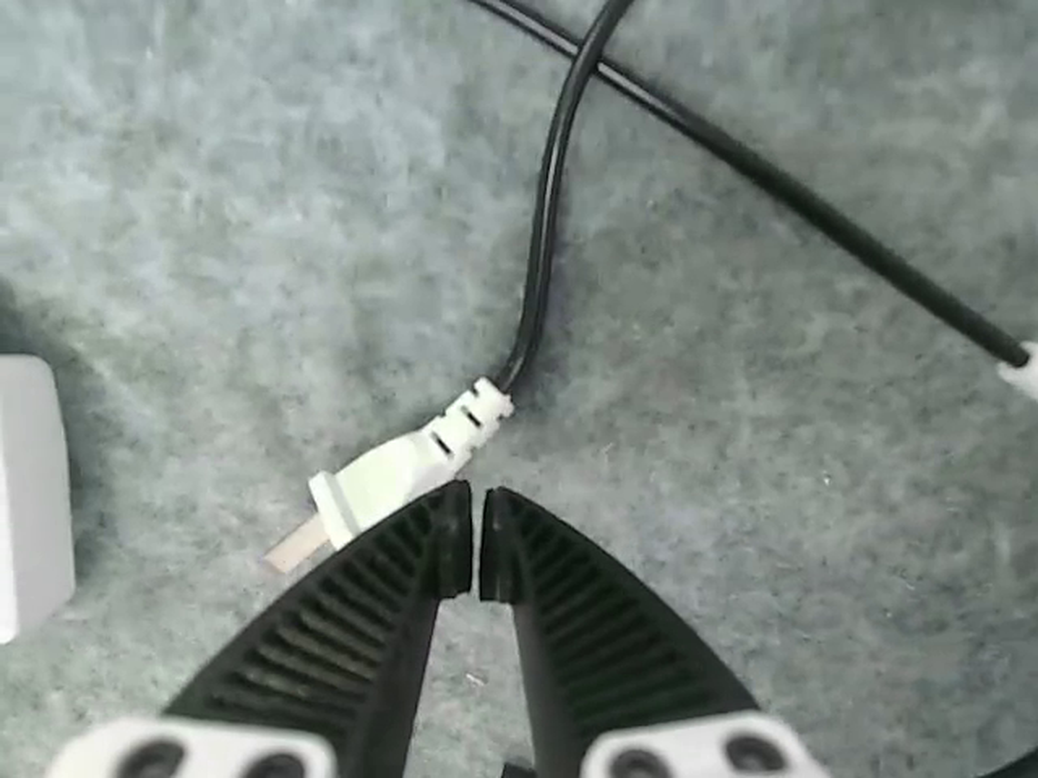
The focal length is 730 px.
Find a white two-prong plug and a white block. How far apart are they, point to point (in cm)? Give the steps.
White two-prong plug: pixel (398, 474), depth ≈ 13.9 cm
White block: pixel (33, 488), depth ≈ 13.8 cm
Difference in the image plane ≈ 6.8 cm
Depth difference = 13.9 − 13.8 = 0.1 cm
Straight-line distance = √(difference in the image plane² + depth difference²) = √(6.8² + 0.1²) = 6.8 cm
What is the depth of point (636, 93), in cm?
12.3
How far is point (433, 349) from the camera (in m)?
0.14
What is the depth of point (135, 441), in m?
0.15
